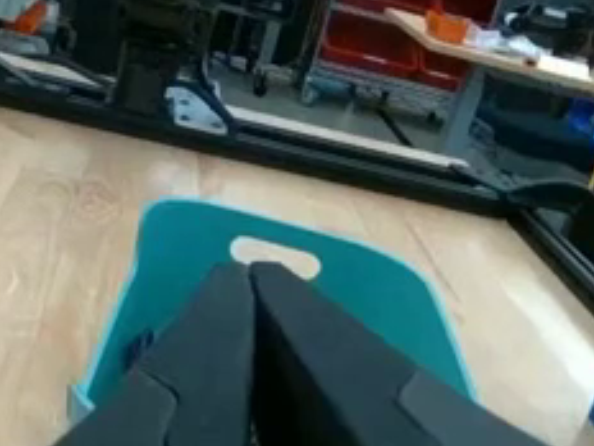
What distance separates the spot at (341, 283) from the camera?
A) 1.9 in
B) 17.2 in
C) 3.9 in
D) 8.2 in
B) 17.2 in
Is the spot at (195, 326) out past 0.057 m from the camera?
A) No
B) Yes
B) Yes
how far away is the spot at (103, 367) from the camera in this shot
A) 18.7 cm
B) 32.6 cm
B) 32.6 cm
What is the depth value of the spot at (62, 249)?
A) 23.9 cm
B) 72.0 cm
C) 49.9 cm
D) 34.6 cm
C) 49.9 cm
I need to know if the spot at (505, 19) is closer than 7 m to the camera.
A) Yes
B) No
A) Yes
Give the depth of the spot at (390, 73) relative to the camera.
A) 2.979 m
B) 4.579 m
B) 4.579 m
